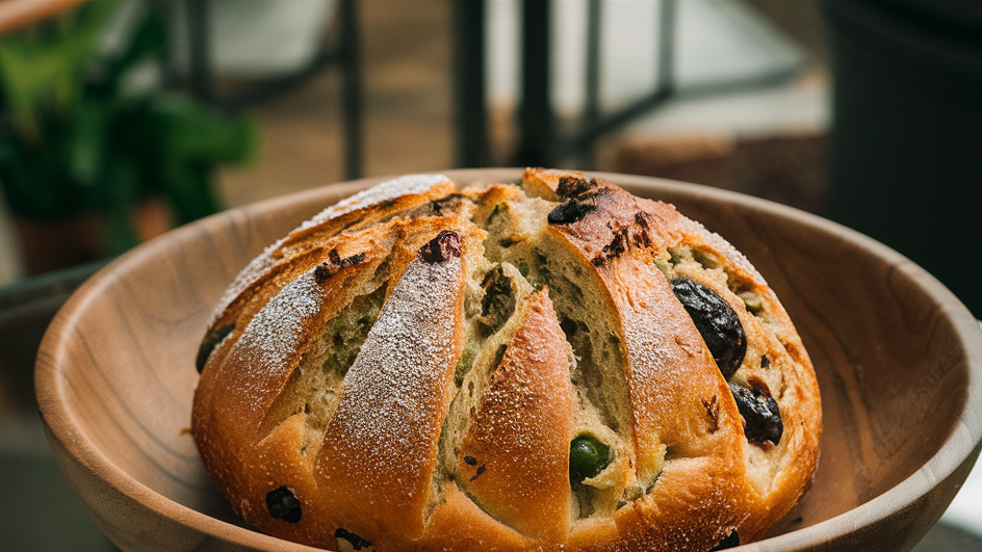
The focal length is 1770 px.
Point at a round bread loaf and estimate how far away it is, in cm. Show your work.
Location: (508, 383)
Edge pixels: (199, 366), (817, 393)
Apparent size = sqrt((817 - 199)^2 + (393 - 366)^2) = 619 px
True size ≈ 20.2 cm
Depth = focal length * true size / apparent size = 1770 * 20.2 / 619 = 57.8 cm
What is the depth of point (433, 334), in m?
0.565
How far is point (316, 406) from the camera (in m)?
0.590
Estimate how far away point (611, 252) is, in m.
0.589
